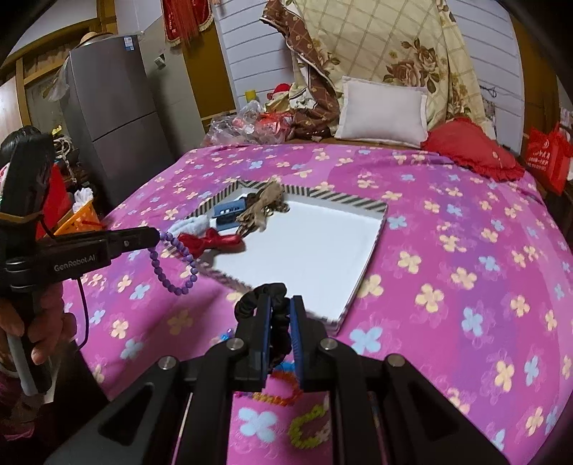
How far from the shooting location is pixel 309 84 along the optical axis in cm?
80.2

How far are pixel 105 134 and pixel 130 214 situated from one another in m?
0.852

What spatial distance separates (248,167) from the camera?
64.7 cm

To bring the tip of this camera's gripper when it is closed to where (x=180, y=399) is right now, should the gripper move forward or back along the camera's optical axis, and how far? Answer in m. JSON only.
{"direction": "back", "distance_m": 0.077}

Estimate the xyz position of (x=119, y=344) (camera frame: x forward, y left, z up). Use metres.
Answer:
(0.242, 0.237, -0.150)

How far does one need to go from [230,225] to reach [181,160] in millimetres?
608

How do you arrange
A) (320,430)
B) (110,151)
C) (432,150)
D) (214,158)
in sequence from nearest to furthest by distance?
(320,430) < (432,150) < (214,158) < (110,151)

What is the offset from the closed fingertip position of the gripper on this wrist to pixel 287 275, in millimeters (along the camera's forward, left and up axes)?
(163, -14, -5)

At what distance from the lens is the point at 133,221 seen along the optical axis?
0.544 m

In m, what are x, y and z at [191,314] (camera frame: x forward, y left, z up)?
(0.272, 0.116, -0.095)

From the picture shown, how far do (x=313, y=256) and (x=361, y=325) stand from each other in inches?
4.91

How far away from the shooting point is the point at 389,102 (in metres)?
0.709

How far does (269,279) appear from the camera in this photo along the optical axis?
0.293 m

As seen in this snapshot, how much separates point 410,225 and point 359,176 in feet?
0.674

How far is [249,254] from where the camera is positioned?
0.338 m

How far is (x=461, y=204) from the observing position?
0.334 metres

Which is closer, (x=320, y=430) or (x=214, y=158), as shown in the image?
(x=320, y=430)

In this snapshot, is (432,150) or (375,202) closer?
(375,202)

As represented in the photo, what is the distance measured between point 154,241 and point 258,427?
20.4 centimetres

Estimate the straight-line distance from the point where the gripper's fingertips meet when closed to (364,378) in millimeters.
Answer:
81

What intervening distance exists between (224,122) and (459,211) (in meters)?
1.020

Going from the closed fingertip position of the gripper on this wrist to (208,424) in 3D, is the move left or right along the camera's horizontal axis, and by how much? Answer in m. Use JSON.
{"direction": "left", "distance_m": 0.018}

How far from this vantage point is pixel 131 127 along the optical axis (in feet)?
3.403

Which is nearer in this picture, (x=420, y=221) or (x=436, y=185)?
(x=420, y=221)

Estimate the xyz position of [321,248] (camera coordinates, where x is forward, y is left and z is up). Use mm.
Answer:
(318, -66, -6)

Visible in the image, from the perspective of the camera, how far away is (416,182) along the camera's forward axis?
0.418 meters

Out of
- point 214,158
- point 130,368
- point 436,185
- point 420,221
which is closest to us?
point 130,368
